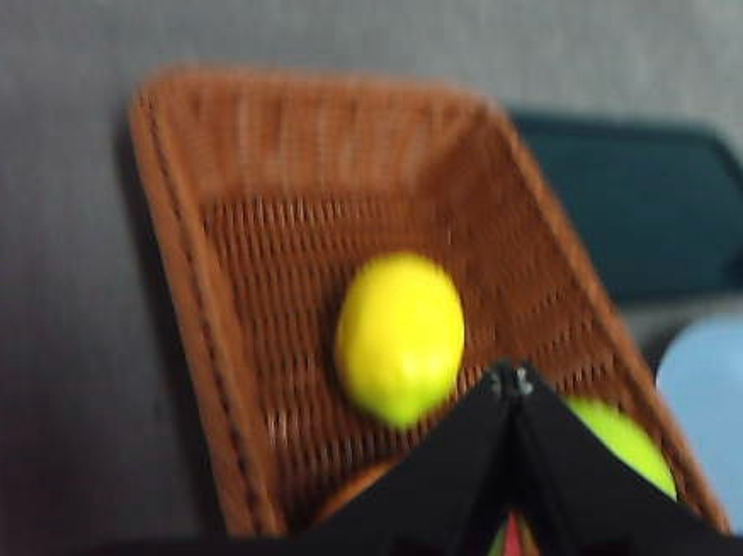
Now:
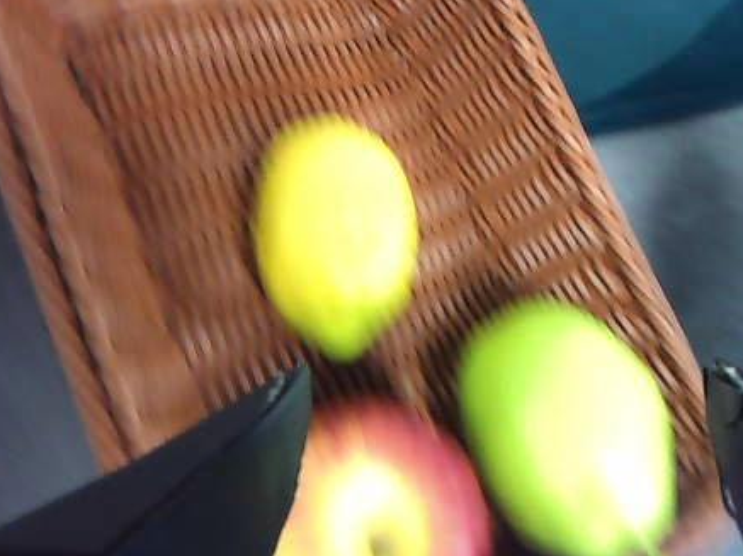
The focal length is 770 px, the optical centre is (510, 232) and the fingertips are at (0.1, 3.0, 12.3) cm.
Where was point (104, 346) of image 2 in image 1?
[234, 394]
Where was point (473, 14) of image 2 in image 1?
[512, 202]
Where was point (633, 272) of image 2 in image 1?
[645, 392]
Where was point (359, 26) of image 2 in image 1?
[420, 210]
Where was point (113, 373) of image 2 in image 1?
[239, 414]
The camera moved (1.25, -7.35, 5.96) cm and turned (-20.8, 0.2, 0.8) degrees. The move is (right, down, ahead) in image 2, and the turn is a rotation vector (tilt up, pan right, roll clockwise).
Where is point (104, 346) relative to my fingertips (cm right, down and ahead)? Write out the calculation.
In image 1: (234, 394)
Lens distortion: small
Corrected for the turn = (234, 394) rotated by (20.8, -0.2, -0.8) degrees = (234, 115)
Disparity in y = 115 - 346 = -231 px
Pixels from centre = 115 - 232 = -117 px
Depth = (focal length * move down - pixels from centre * move ahead) / disparity = (770 * (-7.35) - (-117) * 5.96) / (-231) = (-5659.5 - (-697.32)) / (-231) = -4962.18 / (-231) = 21.5 cm
Right of the camera = (x - centre x) * depth / focal length = (104 - 510) * 21.5 / 770 = -11.3 cm
Down from the camera = (y - centre y) * depth / focal length = (346 - 232) * 21.5 / 770 = 3.2 cm
Offset = (right, down, depth) - fingertips = (-11.3, 3.2, 21.5) - (0.1, 3.0, 12.3) = (-11.4, 0.2, 9.2) cm
Between the fingers? no
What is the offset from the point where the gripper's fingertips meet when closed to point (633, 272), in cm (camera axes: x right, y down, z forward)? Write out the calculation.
In image 1: (645, 392)
Lens distortion: small
Corrected for the turn = (645, 392) rotated by (20.8, -0.2, -0.8) degrees = (641, 107)
Disparity in y = 107 - 272 = -165 px
Pixels from centre = 107 - 232 = -125 px
Depth = (focal length * move down - pixels from centre * move ahead) / disparity = (770 * (-7.35) - (-125) * 5.96) / (-165) = (-5659.5 - (-745)) / (-165) = -4914.5 / (-165) = 29.8 cm
Right of the camera = (x - centre x) * depth / focal length = (633 - 510) * 29.8 / 770 = 4.8 cm
Down from the camera = (y - centre y) * depth / focal length = (272 - 232) * 29.8 / 770 = 1.5 cm
Offset = (right, down, depth) - fingertips = (4.8, 1.5, 29.8) - (0.1, 3.0, 12.3) = (4.7, -1.5, 17.5) cm
Between the fingers? no
